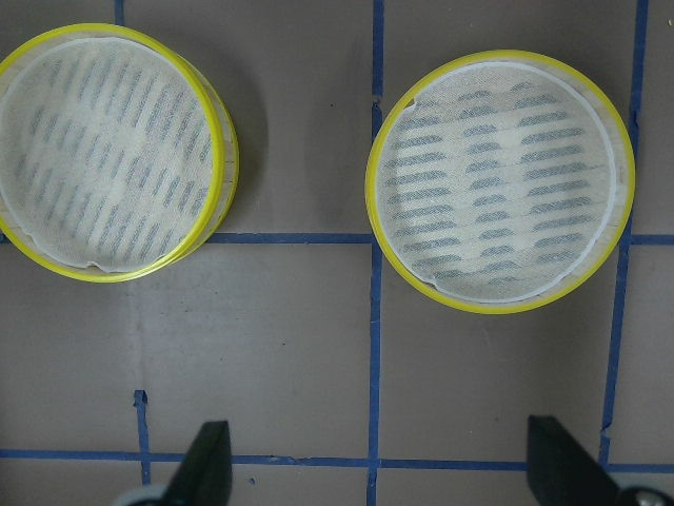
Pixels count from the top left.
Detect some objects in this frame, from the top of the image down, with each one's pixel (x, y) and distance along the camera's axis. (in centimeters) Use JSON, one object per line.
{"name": "round yellow-rimmed container", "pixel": [171, 131], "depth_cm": 44.4}
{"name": "round yellow-rimmed container", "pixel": [500, 181], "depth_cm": 44.2}

